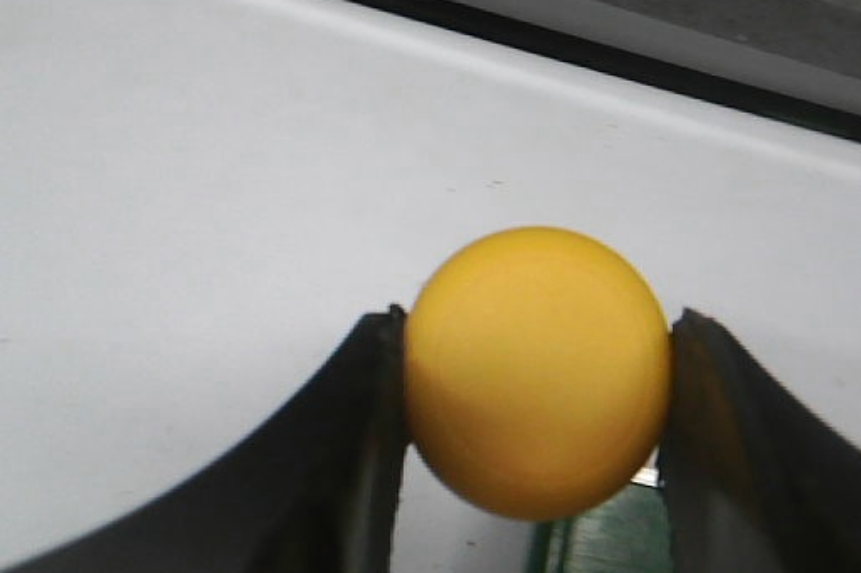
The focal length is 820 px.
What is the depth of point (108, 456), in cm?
28.8
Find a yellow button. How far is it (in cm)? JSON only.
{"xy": [538, 346], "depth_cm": 11.0}
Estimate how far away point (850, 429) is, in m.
0.347
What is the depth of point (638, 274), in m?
0.119
